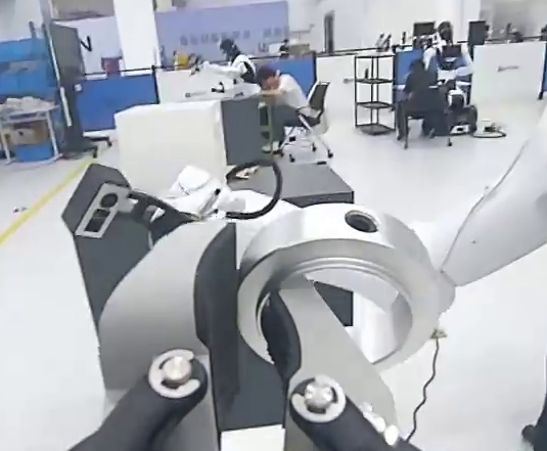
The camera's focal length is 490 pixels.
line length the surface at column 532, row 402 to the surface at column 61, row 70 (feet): 22
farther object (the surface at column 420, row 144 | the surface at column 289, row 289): surface at column 420, row 144
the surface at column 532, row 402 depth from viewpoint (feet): 6
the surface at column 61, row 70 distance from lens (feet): 22
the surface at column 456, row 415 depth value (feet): 6
